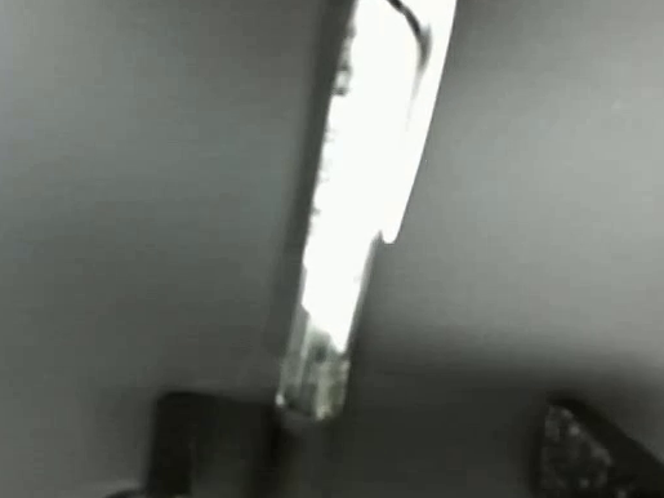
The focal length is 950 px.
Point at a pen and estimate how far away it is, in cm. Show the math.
Position in the image: (390, 69)
Edges: (324, 137), (419, 160)
Size in pixels = sqrt((419 - 324)**2 + (160 - 137)**2) = 98 px
Physical size ~ 1.6 cm
Depth = focal length * physical size / size in pixels = 950 * 1.6 / 98 = 15.5 cm
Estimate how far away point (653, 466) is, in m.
0.138
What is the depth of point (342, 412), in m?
0.170
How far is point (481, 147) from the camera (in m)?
0.152
